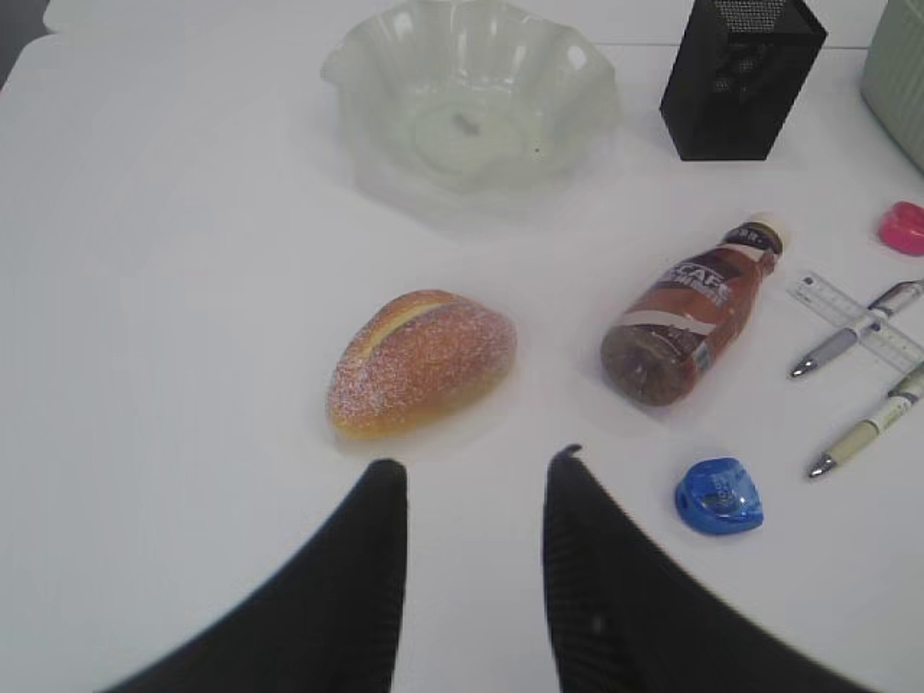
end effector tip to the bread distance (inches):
9.4
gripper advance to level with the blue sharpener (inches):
8.3
